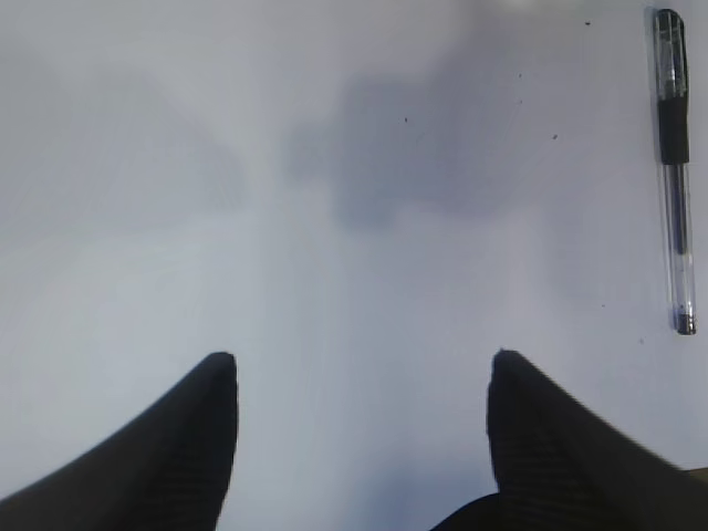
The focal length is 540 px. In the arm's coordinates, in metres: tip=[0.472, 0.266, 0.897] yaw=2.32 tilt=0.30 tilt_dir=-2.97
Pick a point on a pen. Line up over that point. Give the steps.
Pen: pixel (669, 32)
Spot straight below the gripper: (314, 286)
Gap right in the picture ~ 0.160 m
Gap up in the picture ~ 0.113 m
Picture right, in the arm's axes = (cos(yaw), sin(yaw)) = (cos(2.32), sin(2.32)) = (-0.681, 0.732)
Picture up, in the arm's axes = (-sin(yaw), cos(yaw)) = (-0.732, -0.681)
Move = gap right * picture right + gap up * picture up = 0.160 * (-0.681, 0.732) + 0.113 * (-0.732, -0.681) = (-0.192, 0.040) m
Goal = tip + move = (0.472, 0.266) + (-0.192, 0.040) = (0.280, 0.306) m
Length of the move = sqrt((-0.192)**2 + 0.040**2) = 0.196 m
Lined up before moving (within 0.02 m)? 0.196 >= 0.02, so no
